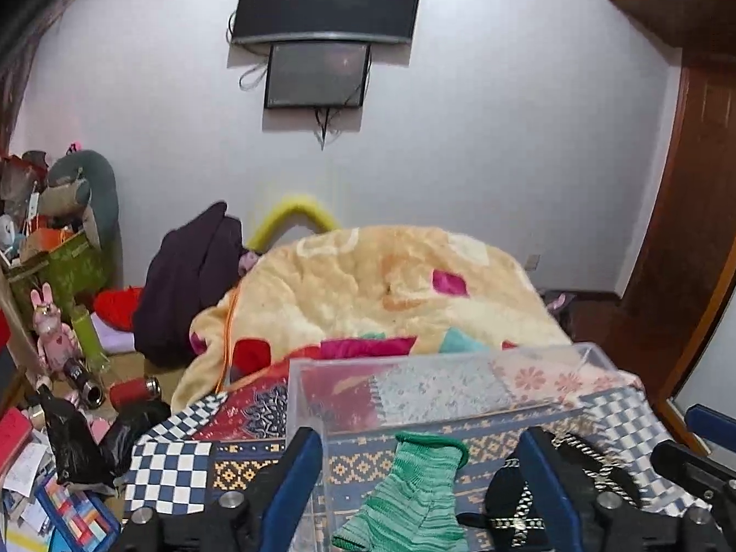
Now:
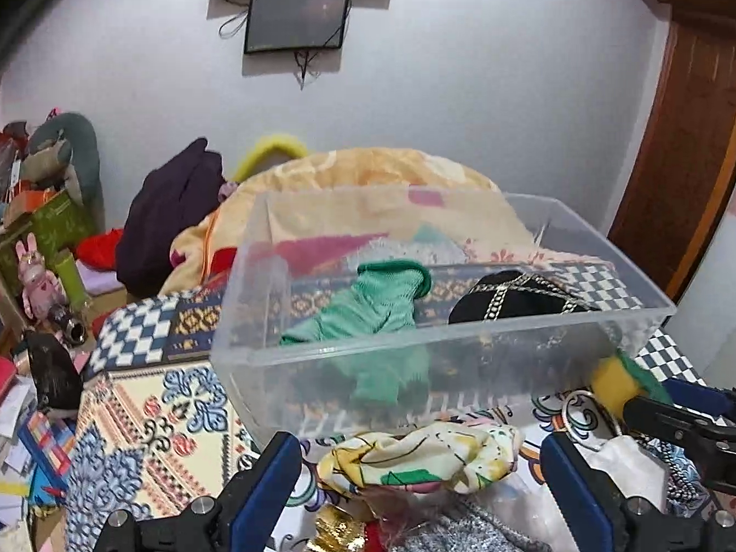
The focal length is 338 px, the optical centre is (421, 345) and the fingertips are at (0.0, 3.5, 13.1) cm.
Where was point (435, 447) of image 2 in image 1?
out of view
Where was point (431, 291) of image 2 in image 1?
[468, 458]
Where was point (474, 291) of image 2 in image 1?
[507, 465]
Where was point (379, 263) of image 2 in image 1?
[418, 432]
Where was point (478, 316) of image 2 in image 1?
[512, 506]
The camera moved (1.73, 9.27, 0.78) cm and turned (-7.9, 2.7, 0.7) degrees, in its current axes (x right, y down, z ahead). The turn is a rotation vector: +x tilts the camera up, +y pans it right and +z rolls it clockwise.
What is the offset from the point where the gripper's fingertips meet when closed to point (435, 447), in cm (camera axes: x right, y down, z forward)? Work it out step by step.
Same point in image 1: out of view, so can't triangulate
Depth by eye ≈ 10.3 cm
Right of the camera = (x - centre x) × depth / focal length = (435 - 421) × 10.3 / 338 = 0.4 cm
Down from the camera = (y - centre y) × depth / focal length = (447 - 345) × 10.3 / 338 = 3.1 cm
From the fingertips = (right, down, depth) - fingertips = (0.4, 3.1, 10.3) - (0.0, 3.5, 13.1) = (0.4, -0.4, -2.8) cm
Between the fingers? maybe
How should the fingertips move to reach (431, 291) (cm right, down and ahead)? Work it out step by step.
Same point in image 1: (468, 458)
Lens distortion: small
Corrected for the turn = (468, 458) rotated by (7.9, -2.7, -0.7) degrees = (452, 407)
Disparity in y = 407 - 291 = 116 px
Pixels from centre = 407 - 345 = 62 px
Depth = (focal length × move down - pixels from centre × move ahead) / disparity = (338 × 9.27 - 62 × 0.78) / 116 = (3133.26 - 48.36) / 116 = 3084.9 / 116 = 26.6 cm
Right of the camera = (x - centre x) × depth / focal length = (431 - 421) × 26.6 / 338 = 0.8 cm
Down from the camera = (y - centre y) × depth / focal length = (291 - 345) × 26.6 / 338 = -4.2 cm
From the fingertips = (right, down, depth) - fingertips = (0.8, -4.2, 26.6) - (0.0, 3.5, 13.1) = (0.8, -7.7, 13.5) cm
Between the fingers? no
